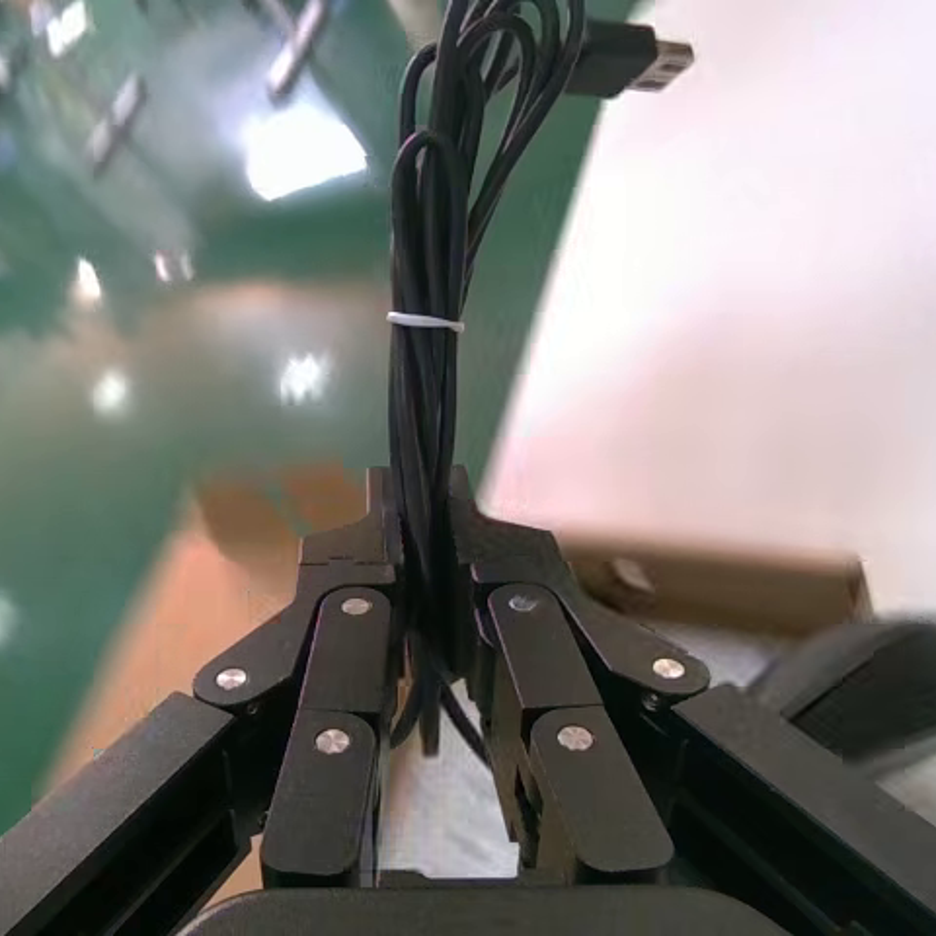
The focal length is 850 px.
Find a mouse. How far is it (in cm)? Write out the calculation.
Position in the image: (888, 683)
Edge pixels: (849, 627), (914, 762)
Size in the image = sqrt((914 - 849)^2 + (762 - 627)^2) = 150 px
Real size ≈ 4.5 cm
Distance from the camera = focal length * real size / size in the image = 850 * 4.5 / 150 = 25.5 cm
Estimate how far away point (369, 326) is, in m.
1.897
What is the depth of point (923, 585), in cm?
31.1
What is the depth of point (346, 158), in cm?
238.5
